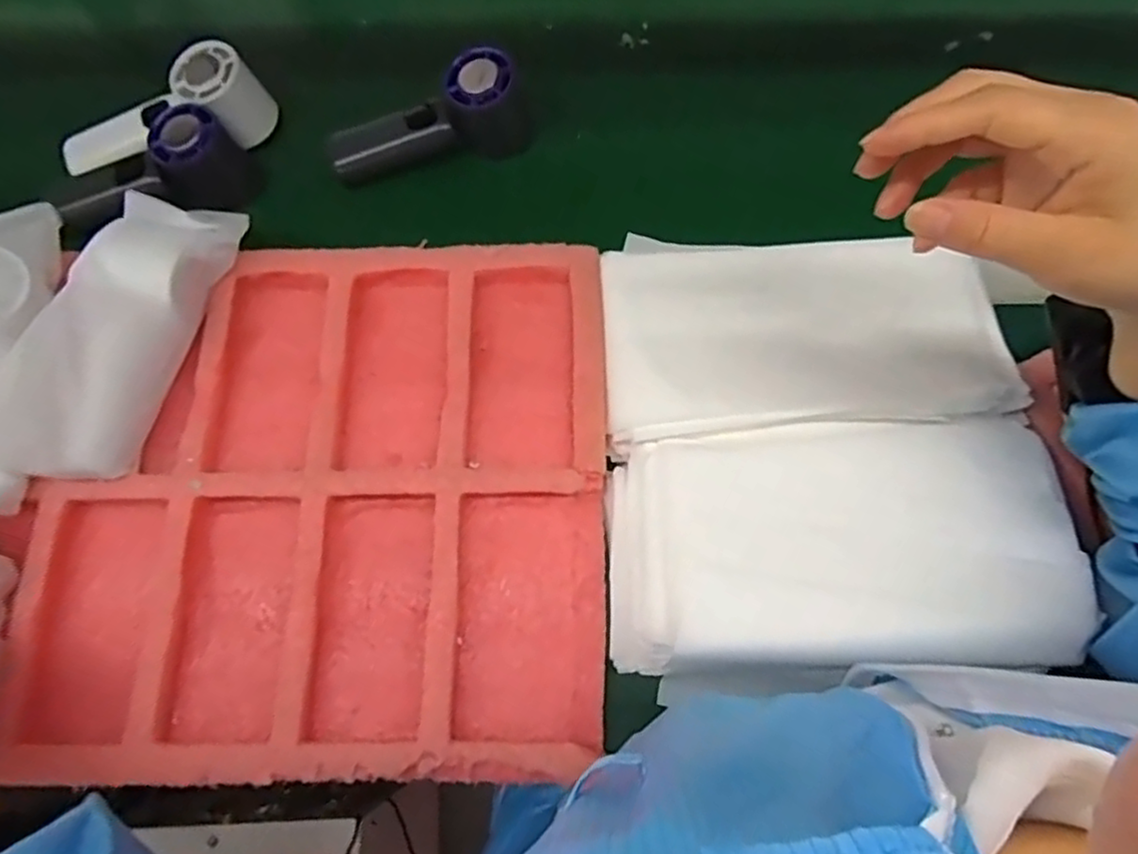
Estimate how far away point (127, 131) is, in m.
0.484
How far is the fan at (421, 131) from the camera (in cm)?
52.1
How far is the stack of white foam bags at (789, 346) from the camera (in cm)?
43.7
